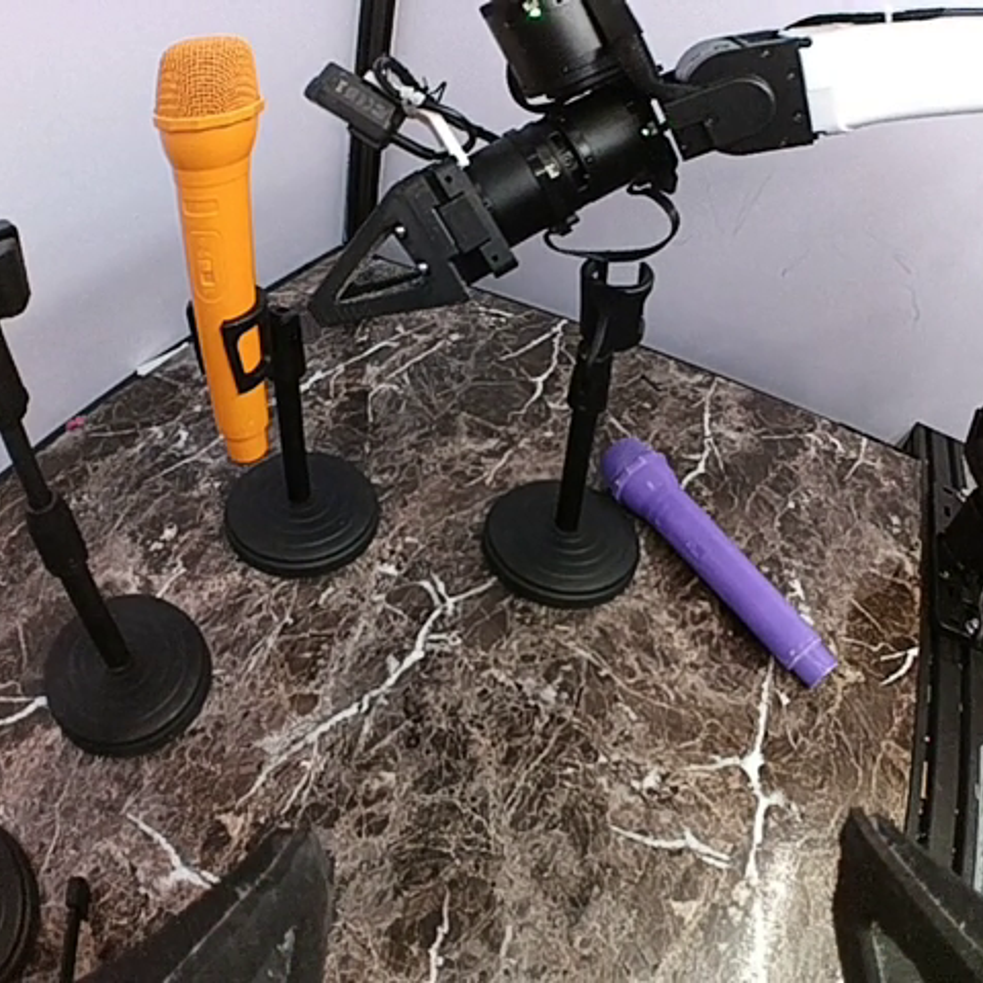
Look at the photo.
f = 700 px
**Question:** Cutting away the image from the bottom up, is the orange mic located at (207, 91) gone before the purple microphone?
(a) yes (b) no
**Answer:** b

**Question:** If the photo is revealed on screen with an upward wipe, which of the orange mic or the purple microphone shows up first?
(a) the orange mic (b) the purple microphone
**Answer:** b

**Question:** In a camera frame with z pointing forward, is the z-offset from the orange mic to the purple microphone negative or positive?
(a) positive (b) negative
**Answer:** a

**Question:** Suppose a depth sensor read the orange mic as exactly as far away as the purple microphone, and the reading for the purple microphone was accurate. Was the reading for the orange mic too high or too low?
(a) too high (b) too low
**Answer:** a

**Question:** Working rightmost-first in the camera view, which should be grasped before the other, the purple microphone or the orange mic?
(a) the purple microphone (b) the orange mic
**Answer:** a

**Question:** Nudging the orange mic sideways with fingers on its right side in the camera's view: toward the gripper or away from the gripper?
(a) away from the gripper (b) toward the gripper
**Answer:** a

